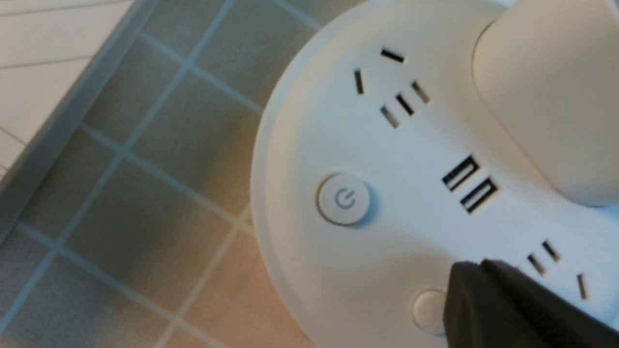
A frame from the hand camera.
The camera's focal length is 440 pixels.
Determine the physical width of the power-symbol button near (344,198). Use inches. 0.6 inches
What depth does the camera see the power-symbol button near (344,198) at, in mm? 126 millimeters
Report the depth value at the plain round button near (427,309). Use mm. 126 millimeters
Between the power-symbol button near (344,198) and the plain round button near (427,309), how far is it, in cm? 4.0 centimeters
